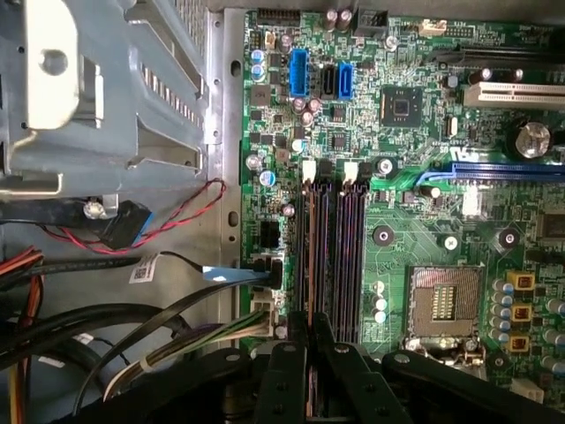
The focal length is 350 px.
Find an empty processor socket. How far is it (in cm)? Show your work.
Position in the image: (446, 301)
Edge pixels: (410, 301), (478, 301)
Size in pixels = 478 - 410 = 68 px
Real size ≈ 4.1 cm
Distance = focal length × real size / size in pixels = 350 × 4.1 / 68 = 21.1 cm
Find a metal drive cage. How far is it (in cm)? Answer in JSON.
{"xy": [107, 98], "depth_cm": 6.7}
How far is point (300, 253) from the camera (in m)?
0.189
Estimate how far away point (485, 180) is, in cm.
19.4
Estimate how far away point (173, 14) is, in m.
0.118
